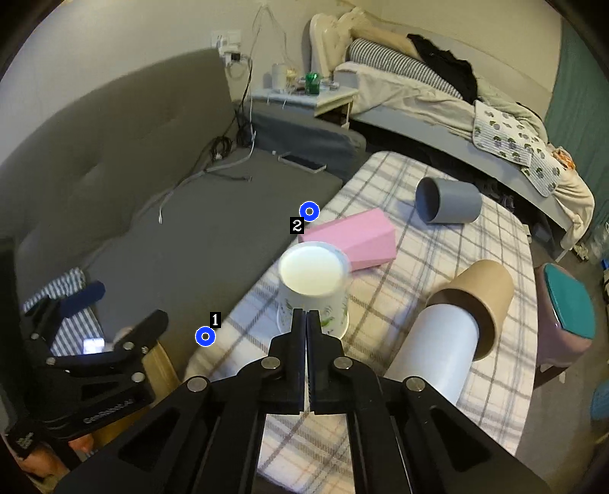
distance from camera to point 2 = 63.9 cm.
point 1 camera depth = 42.2 cm.
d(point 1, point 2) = 41.4 cm.
